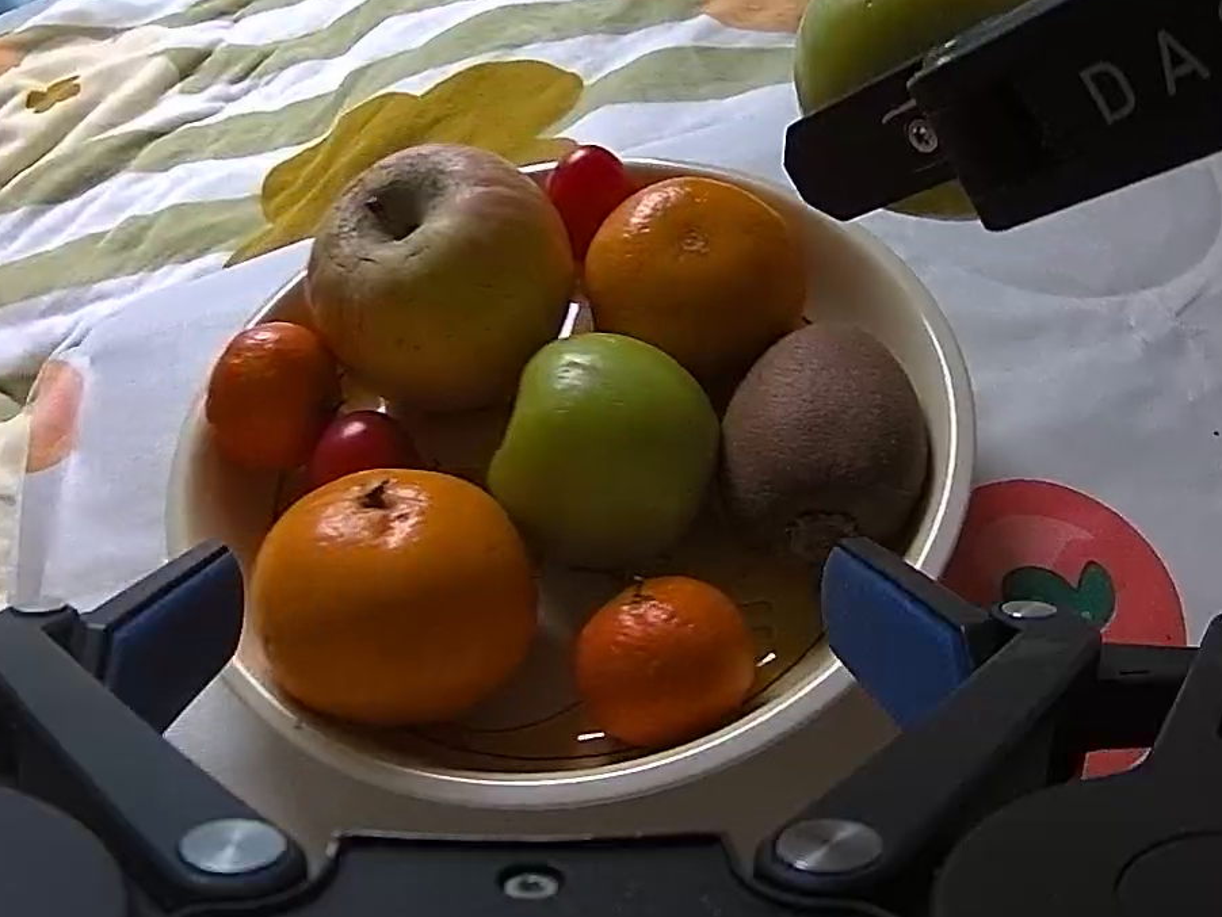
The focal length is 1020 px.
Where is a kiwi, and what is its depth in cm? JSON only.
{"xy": [821, 430], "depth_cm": 21.3}
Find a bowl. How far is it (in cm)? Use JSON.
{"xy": [520, 748], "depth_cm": 20.5}
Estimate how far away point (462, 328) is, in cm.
24.7
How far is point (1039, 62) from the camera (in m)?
0.089
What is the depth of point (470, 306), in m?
0.246
